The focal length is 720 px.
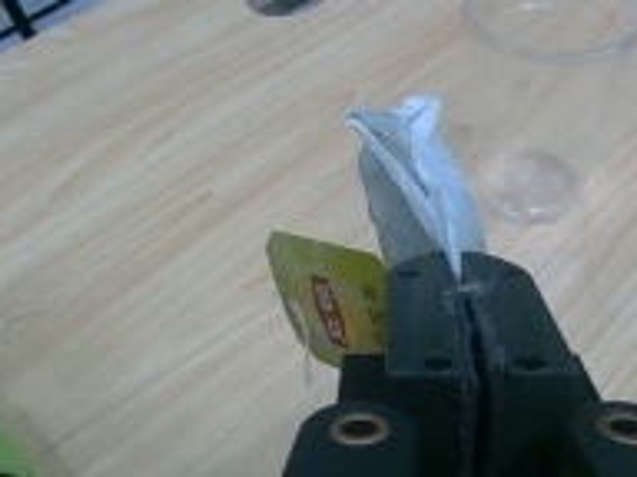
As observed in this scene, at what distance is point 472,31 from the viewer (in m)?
0.26

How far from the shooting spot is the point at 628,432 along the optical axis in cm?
7.1

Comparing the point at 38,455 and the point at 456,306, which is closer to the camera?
the point at 456,306

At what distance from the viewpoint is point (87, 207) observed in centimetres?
36.0

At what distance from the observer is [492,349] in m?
0.08

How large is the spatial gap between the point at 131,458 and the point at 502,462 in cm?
21.7

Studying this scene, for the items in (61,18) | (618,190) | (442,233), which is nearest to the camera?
(442,233)

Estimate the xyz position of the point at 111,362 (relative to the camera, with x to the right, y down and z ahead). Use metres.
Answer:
(-0.084, 0.051, 0.299)

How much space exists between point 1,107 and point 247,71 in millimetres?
137

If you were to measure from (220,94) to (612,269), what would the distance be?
0.747 feet

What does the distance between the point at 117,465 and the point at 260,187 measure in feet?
0.48

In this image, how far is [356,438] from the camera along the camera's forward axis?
0.235 ft

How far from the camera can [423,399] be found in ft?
0.26

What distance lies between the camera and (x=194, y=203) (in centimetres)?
35.3

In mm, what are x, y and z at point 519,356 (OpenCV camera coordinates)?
(23, 14, 81)

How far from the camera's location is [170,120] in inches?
15.60

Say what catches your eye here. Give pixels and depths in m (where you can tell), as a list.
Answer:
- clear glass cup (555, 8)
- yellow paper tag (333, 306)
- tea bag (416, 183): 0.127 m

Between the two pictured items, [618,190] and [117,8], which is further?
[117,8]
